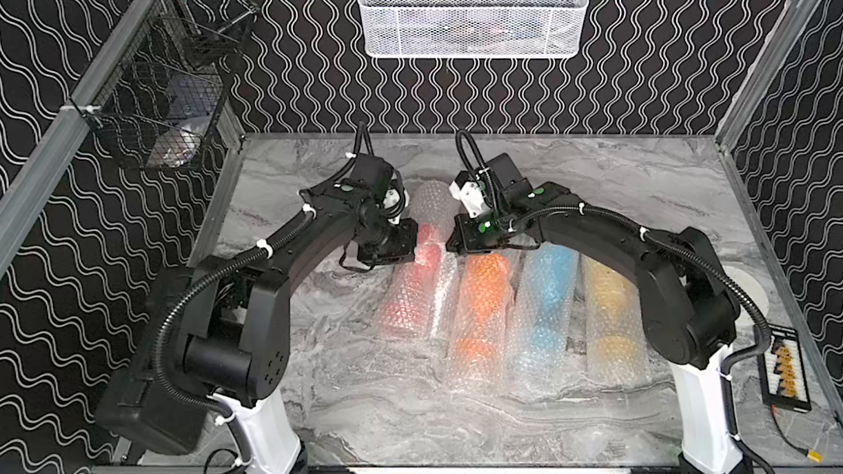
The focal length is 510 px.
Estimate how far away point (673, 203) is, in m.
1.113
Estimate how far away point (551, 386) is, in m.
0.867
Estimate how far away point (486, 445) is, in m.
0.813
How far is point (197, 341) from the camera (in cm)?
49.7
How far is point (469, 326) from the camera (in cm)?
84.5
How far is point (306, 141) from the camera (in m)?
1.229
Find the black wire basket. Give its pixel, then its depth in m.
(156, 93), 0.952 m
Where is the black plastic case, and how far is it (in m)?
(147, 410), 0.667 m
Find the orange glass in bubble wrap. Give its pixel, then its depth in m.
(478, 359), 0.811 m
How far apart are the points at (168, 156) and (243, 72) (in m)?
0.407
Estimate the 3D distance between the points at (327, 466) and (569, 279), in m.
0.497
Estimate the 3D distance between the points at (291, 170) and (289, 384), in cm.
48.5
